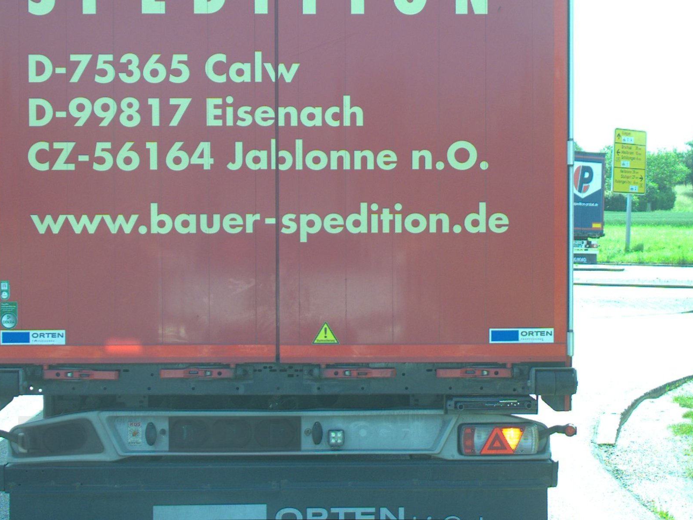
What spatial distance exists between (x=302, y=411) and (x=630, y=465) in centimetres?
276

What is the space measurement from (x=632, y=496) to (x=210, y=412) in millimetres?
2500

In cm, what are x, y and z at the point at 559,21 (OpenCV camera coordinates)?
(88, -98, 617)

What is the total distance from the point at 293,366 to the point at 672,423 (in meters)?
6.58

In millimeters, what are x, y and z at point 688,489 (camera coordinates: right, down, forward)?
(2155, 1432, 9382)

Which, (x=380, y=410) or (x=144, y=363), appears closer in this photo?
(x=144, y=363)

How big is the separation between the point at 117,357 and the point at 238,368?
0.53m

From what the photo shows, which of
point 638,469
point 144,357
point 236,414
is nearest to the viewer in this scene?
point 144,357

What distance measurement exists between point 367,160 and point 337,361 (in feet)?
2.83

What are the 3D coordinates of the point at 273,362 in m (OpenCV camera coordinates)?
(-0.31, 0.43, 6.30)

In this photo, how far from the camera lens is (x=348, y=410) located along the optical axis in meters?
8.50

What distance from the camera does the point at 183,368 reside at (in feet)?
20.8

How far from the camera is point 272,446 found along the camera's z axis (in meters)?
6.51

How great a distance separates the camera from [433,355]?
6297 millimetres

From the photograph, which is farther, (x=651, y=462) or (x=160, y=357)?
(x=651, y=462)

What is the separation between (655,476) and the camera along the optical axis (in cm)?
968

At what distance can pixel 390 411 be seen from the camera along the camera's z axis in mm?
8519

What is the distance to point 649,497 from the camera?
8964 millimetres

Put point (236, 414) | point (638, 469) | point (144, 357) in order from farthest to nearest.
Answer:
point (638, 469) > point (236, 414) > point (144, 357)

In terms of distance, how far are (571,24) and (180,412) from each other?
3059mm

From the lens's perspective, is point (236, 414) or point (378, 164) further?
point (236, 414)

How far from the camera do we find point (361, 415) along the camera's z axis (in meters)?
8.56

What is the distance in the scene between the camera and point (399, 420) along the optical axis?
845 cm
